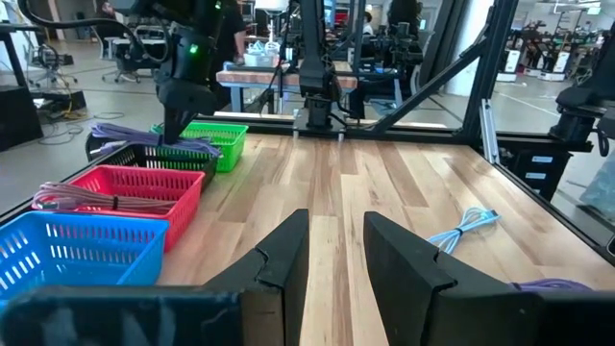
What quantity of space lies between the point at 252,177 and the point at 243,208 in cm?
11.0

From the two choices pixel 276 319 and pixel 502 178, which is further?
pixel 502 178

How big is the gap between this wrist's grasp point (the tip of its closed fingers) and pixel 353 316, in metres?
0.216

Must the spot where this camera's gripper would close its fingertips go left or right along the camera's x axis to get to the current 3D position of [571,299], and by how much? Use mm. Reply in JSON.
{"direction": "right", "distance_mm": 20}

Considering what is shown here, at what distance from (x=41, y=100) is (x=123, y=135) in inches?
163.37

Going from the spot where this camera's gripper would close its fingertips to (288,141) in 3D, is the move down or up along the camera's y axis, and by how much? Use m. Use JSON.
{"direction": "up", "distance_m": 0.099}

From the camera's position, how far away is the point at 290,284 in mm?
66

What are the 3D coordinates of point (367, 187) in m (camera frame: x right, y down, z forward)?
(0.099, 0.021, 0.530)

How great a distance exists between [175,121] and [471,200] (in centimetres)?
47.6

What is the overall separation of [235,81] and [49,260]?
63.47 inches

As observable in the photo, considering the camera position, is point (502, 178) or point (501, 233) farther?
point (502, 178)

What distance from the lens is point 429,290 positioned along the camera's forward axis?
0.061m

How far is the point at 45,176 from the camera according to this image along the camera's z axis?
251.5 cm

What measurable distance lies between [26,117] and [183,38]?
150.14 inches

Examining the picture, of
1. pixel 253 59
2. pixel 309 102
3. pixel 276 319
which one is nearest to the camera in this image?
pixel 276 319

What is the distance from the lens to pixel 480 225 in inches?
17.20

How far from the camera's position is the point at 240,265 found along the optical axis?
6.6cm

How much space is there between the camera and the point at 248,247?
1.228 ft

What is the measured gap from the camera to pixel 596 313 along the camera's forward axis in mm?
35

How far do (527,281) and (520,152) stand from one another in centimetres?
62.0

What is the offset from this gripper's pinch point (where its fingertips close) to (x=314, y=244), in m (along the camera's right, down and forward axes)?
(-0.004, 0.066, 0.274)

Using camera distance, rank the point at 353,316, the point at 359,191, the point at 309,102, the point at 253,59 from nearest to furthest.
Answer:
1. the point at 353,316
2. the point at 359,191
3. the point at 309,102
4. the point at 253,59

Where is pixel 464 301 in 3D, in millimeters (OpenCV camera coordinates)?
(25, 21, 50)

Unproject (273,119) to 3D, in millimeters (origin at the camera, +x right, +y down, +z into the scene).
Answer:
(-98, -151, 847)

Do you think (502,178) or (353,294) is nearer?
(353,294)

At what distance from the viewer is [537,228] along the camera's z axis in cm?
43.2

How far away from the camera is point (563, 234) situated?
1.365 feet
